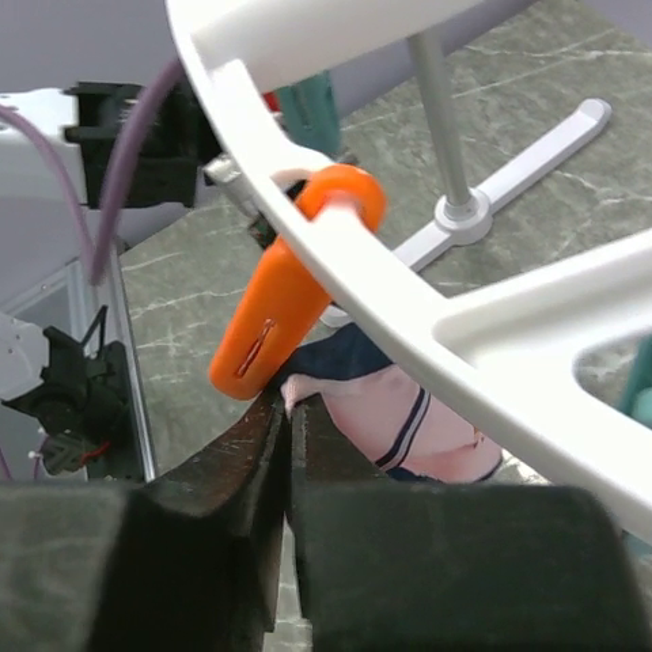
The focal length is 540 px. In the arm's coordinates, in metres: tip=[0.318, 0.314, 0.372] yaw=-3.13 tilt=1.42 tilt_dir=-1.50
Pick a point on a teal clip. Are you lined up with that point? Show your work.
Teal clip: at (311, 122)
Spot straight below the gripper: (292, 389)
Gap right in the picture: about -0.010 m (measured parallel to the ground, though from here the point appears right of the landing spot)
Gap up in the picture: about 0.157 m
Picture right, in the arm's axes = (cos(yaw), sin(yaw)) = (cos(-3.13), sin(-3.13)) = (-1.000, -0.012)
Picture up, in the arm's axes = (-sin(yaw), cos(yaw)) = (0.012, -1.000)
Move = gap right * picture right + gap up * picture up = -0.010 * (-1.000, -0.012) + 0.157 * (0.012, -1.000) = (0.012, -0.157) m
Goal = tip + move = (0.318, 0.314) + (0.012, -0.157) = (0.330, 0.157) m
Distance to move = sqrt(0.012^2 + (-0.157)^2) = 0.157 m
Lined up (within 0.02 m)? 0.157 >= 0.02, so no
